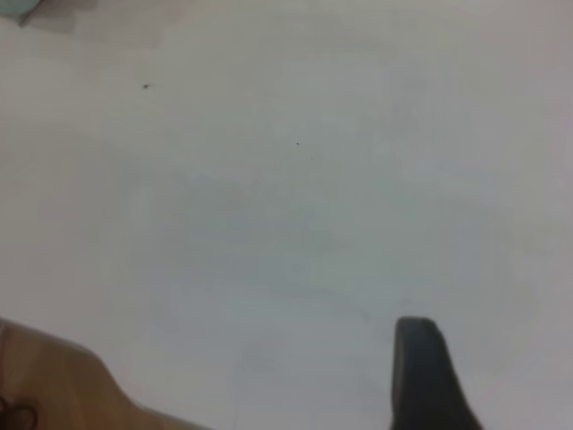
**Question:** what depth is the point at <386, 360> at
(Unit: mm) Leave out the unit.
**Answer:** 439

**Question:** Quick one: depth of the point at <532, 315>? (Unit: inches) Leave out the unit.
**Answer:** 18.0

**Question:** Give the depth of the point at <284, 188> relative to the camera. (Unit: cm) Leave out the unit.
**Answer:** 51.4

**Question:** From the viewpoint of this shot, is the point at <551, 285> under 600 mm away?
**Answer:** yes

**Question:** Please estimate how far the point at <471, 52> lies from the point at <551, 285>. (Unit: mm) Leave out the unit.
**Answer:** 249

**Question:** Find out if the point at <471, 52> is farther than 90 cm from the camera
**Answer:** no

